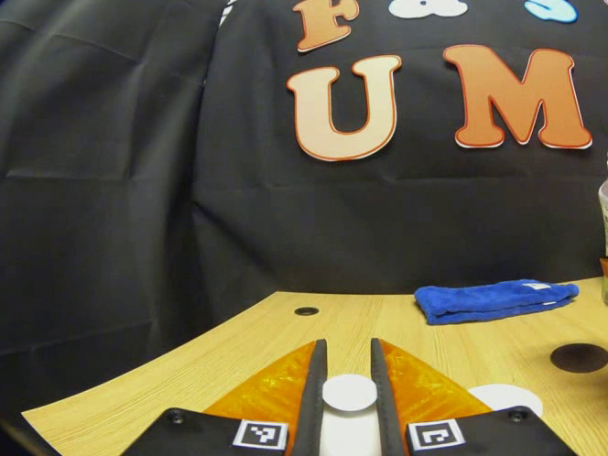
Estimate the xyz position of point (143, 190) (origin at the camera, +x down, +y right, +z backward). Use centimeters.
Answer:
(-10.5, -42.6, -68.5)

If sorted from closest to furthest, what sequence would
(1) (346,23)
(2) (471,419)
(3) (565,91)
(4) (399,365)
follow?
(2) (471,419) → (4) (399,365) → (3) (565,91) → (1) (346,23)

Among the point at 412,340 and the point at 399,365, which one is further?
the point at 412,340

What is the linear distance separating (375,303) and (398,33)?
87.7cm

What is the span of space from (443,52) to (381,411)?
0.872 meters

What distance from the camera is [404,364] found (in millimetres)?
113

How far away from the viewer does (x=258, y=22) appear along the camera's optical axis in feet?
2.791

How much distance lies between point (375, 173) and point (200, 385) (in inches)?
25.75

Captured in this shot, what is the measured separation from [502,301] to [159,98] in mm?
1070

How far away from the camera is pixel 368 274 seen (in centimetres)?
76.7

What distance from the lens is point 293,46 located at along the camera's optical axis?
802 millimetres

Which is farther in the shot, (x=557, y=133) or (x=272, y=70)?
(x=272, y=70)

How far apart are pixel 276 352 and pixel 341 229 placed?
42.6cm

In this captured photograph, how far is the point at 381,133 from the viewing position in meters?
0.706

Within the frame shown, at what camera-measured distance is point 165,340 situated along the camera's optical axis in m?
0.692

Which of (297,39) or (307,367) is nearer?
(307,367)

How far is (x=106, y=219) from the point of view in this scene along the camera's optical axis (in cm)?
58.7

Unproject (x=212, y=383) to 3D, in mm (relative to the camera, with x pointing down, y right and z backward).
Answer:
(249, -138, -351)

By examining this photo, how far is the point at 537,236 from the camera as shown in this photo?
0.554 metres

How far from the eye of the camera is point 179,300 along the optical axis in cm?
78.5

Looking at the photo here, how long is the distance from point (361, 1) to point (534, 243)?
3.303 feet

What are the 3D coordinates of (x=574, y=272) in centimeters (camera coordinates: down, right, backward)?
(14.4, 69.9, -51.6)

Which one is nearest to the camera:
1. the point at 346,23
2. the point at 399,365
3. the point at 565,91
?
the point at 399,365
